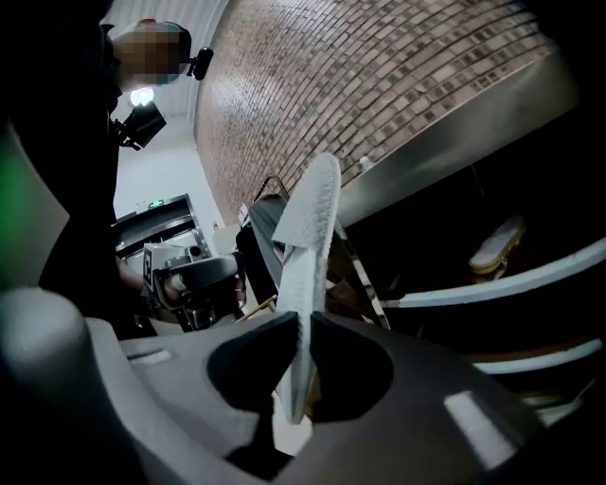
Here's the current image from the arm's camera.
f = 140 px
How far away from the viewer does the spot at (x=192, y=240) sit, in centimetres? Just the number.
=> 263.4
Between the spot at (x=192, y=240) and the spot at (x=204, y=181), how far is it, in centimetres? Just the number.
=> 141.0
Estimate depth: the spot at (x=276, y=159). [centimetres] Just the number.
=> 106.9
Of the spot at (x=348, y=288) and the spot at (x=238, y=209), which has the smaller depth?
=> spot at (x=348, y=288)
